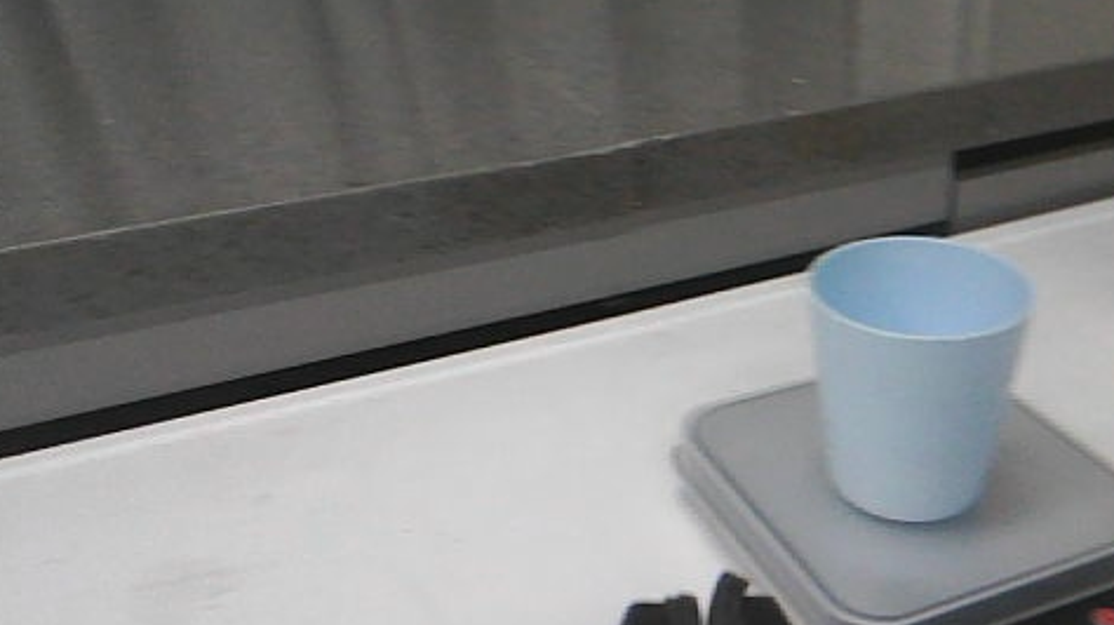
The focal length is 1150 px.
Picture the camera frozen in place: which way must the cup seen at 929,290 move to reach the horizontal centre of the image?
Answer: left
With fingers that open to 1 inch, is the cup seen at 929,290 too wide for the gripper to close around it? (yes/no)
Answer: yes
